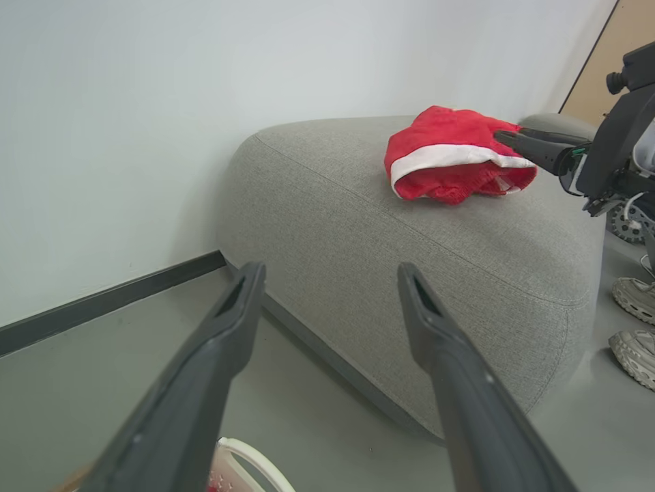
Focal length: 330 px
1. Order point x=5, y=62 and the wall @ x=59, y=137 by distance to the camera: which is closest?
Point x=5, y=62
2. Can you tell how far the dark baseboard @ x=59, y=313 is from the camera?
493 mm
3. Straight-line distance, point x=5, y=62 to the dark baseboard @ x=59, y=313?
351 mm
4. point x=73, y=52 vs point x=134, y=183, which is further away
Point x=134, y=183
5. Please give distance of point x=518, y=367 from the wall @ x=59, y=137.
581 mm
